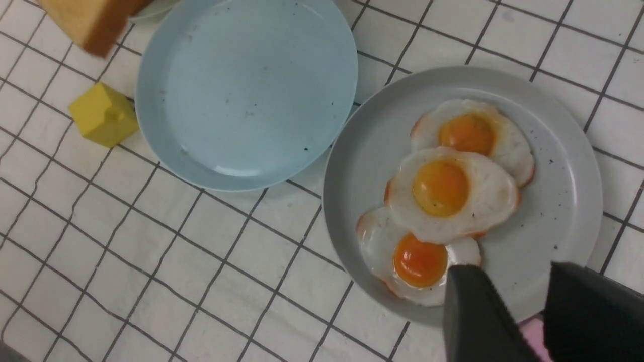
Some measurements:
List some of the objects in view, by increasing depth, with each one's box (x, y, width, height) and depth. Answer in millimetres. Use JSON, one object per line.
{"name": "gray plate", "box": [323, 66, 279, 259], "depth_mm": 311}
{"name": "fried egg", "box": [384, 147, 137, 97], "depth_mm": 312}
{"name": "fried egg", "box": [356, 207, 125, 99], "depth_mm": 314}
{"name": "fried egg", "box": [411, 99, 124, 88], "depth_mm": 330}
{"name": "yellow block", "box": [69, 83, 69, 65], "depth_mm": 370}
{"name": "light blue plate", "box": [135, 0, 223, 191], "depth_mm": 385}

